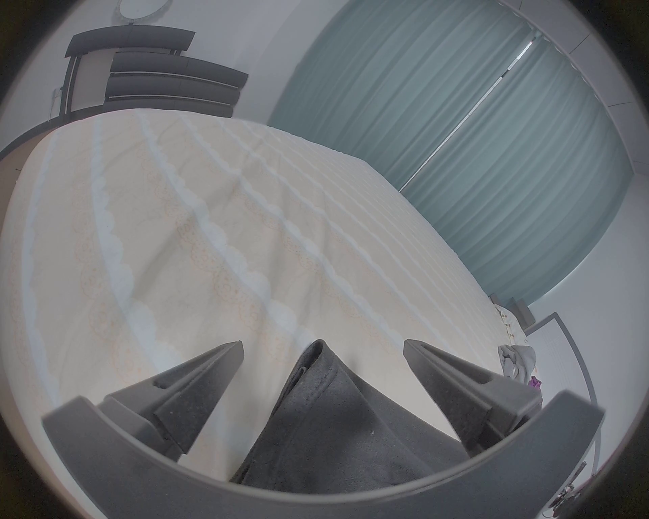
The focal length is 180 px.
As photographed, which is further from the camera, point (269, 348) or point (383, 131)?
point (383, 131)

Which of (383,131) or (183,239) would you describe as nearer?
(183,239)

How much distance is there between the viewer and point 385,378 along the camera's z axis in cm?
13.8

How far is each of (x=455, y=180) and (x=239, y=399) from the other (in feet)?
5.276

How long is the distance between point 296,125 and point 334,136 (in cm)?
50.1

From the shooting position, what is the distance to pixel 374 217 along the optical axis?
1.237ft

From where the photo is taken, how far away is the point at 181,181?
0.140m

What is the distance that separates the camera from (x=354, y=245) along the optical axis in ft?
0.815

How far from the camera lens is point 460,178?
1.046m

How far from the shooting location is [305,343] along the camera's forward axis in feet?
0.399

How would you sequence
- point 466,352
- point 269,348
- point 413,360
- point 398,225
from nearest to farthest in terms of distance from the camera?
point 413,360, point 269,348, point 466,352, point 398,225

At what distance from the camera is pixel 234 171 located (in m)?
0.201

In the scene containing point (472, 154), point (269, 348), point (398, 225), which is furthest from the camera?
point (472, 154)

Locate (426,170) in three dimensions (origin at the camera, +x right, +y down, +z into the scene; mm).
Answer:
(801, -712, 1164)

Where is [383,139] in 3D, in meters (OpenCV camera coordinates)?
(0.498, -1.009, 1.240)

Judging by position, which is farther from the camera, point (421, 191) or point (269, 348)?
point (421, 191)

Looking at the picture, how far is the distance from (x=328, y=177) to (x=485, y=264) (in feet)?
5.221

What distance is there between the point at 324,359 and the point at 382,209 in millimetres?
443

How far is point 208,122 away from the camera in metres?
0.244

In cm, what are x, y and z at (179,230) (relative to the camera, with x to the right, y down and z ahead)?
(-11.4, -2.4, 11.2)

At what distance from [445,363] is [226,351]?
0.103 m

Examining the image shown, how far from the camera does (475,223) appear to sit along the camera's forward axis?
1.104 metres

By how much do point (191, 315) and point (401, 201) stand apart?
950mm
